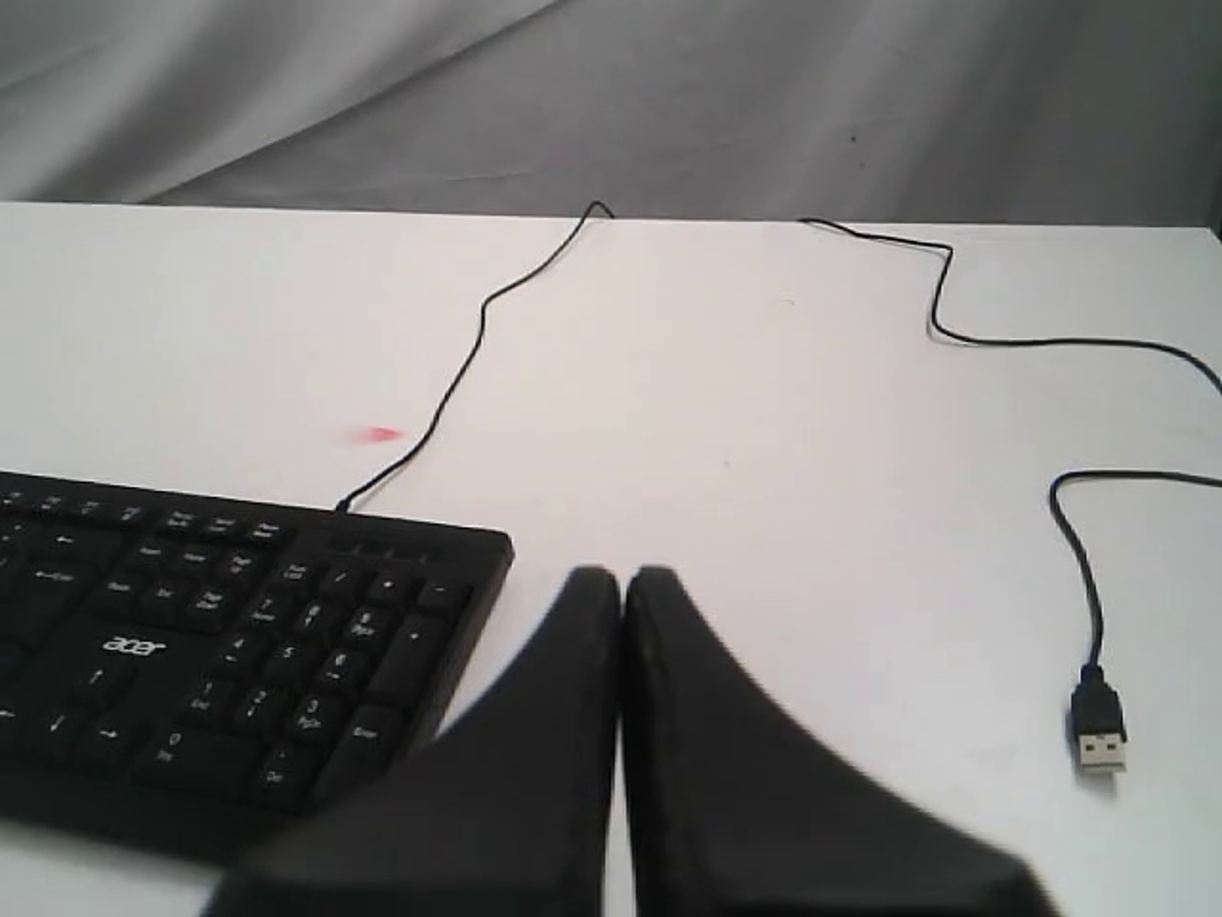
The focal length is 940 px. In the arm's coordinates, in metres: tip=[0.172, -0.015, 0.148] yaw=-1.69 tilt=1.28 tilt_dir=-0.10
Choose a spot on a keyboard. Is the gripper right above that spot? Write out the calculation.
Keyboard: at (212, 640)
Where the gripper would land: below the picture
Gap right in the picture ≈ -0.145 m
Gap up in the picture ≈ 0.140 m
Picture right, in the arm's axes = (cos(yaw), sin(yaw)) = (cos(-1.69), sin(-1.69)) = (-0.119, -0.993)
Picture up, in the arm's axes = (-sin(yaw), cos(yaw)) = (0.993, -0.119)
Move = gap right × picture right + gap up × picture up = -0.145 × (-0.119, -0.993) + 0.140 × (0.993, -0.119) = (0.156, 0.127) m
Goal = tip + move = (0.172, -0.015) + (0.156, 0.127) = (0.328, 0.112) m
Length of the move = √(0.156² + 0.127²) = 0.201 m
Lined up (within 0.02 m)? 0.201 ≥ 0.02, so no
